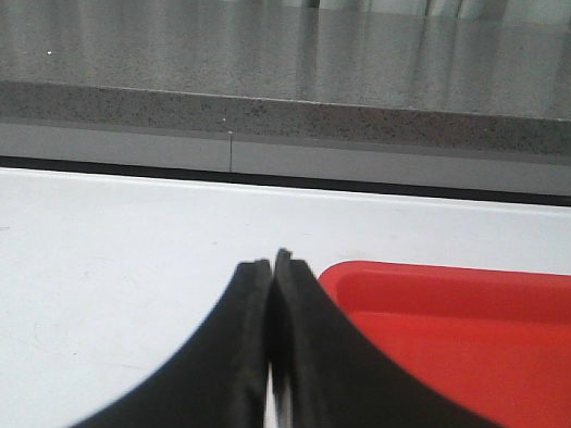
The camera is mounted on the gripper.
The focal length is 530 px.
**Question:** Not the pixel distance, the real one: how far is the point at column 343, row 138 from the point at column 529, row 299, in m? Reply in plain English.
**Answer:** Measured point to point, the point at column 343, row 138 and the point at column 529, row 299 are 0.23 m apart.

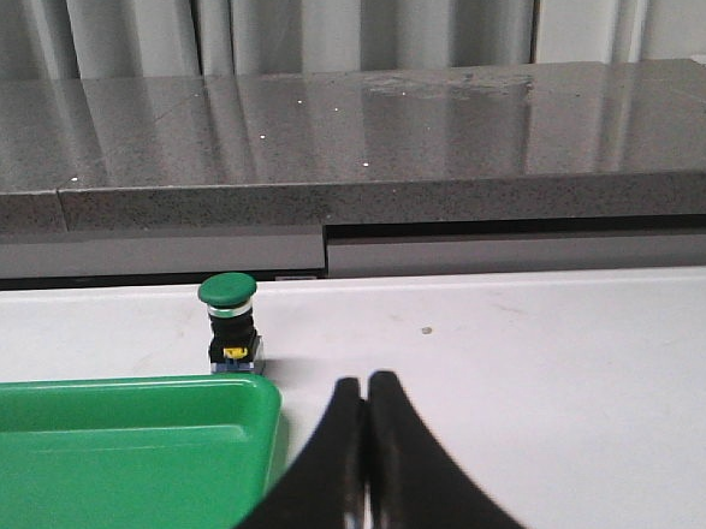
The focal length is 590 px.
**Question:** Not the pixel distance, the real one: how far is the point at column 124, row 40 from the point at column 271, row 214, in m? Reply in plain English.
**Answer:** Measured point to point, the point at column 124, row 40 and the point at column 271, row 214 are 0.75 m apart.

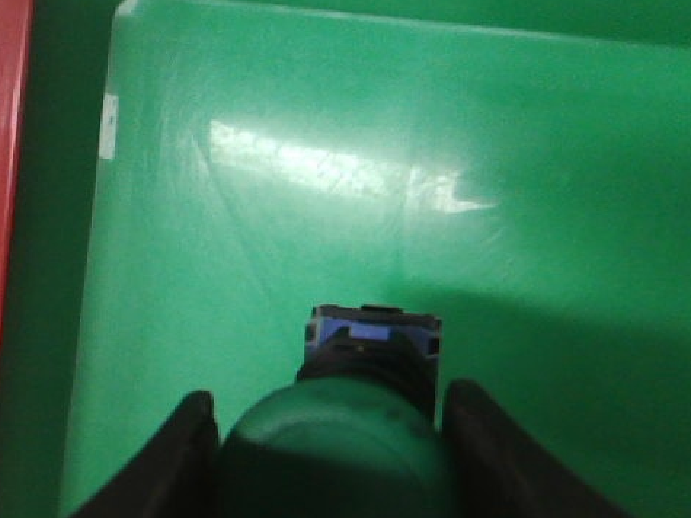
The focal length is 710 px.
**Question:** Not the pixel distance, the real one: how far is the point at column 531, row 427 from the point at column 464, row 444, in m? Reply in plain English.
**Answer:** Measured point to point, the point at column 531, row 427 and the point at column 464, row 444 are 0.12 m apart.

